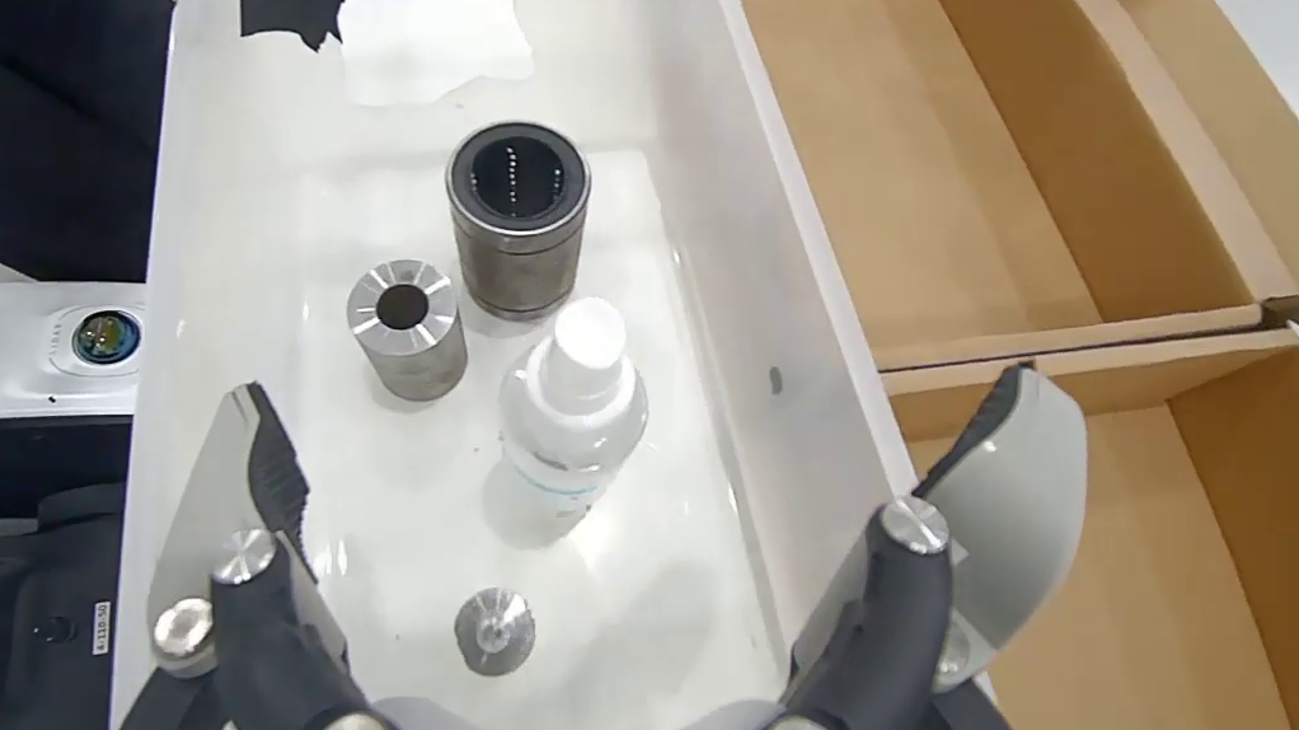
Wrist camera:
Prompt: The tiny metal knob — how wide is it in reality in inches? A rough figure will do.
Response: About 1 in across.

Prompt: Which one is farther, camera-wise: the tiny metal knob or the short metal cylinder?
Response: The short metal cylinder lies farther out.

